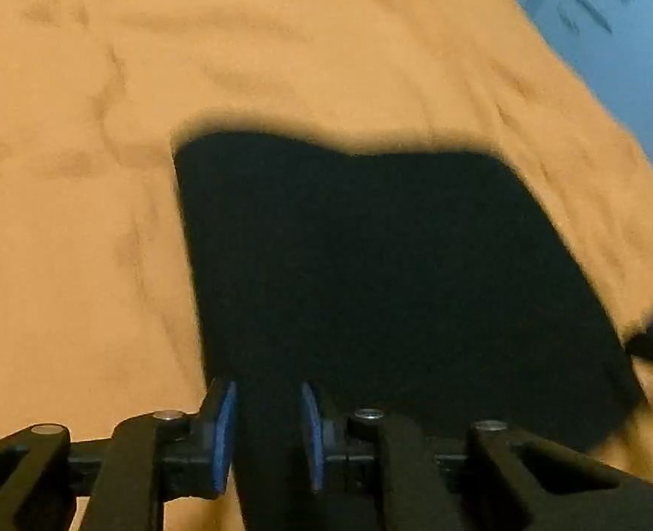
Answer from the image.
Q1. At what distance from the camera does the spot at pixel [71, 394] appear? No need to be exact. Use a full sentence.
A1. Seen from the camera, the spot at pixel [71, 394] lies at a depth of 201 millimeters.

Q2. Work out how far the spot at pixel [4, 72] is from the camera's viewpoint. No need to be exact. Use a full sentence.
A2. The estimated depth of the spot at pixel [4, 72] from the camera is 296 millimeters.

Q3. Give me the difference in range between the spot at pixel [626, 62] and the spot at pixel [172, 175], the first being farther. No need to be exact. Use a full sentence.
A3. The spot at pixel [626, 62] is more remote from the camera than the spot at pixel [172, 175] by 1117 millimeters.

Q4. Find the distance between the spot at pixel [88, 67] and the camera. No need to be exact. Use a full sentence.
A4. Relative to the camera, the spot at pixel [88, 67] sits at a depth of 328 millimeters.

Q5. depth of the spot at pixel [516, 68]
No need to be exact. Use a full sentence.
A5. The spot at pixel [516, 68] has a depth from the camera of 586 millimeters.

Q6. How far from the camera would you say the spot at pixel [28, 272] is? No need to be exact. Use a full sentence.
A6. The spot at pixel [28, 272] lies at roughly 223 millimeters from the camera.

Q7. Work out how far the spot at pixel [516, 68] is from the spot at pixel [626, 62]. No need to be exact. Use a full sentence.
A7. The direct distance between the spot at pixel [516, 68] and the spot at pixel [626, 62] works out to 1134 millimeters.

